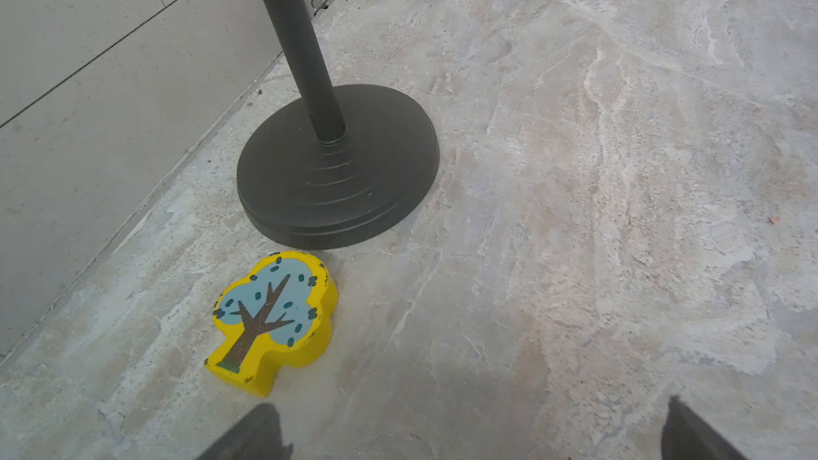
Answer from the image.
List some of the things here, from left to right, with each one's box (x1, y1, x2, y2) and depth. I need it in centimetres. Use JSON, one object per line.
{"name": "yellow tree toy block", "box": [204, 251, 338, 398], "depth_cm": 17.9}
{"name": "black round base stand", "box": [237, 85, 439, 249], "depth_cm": 22.2}

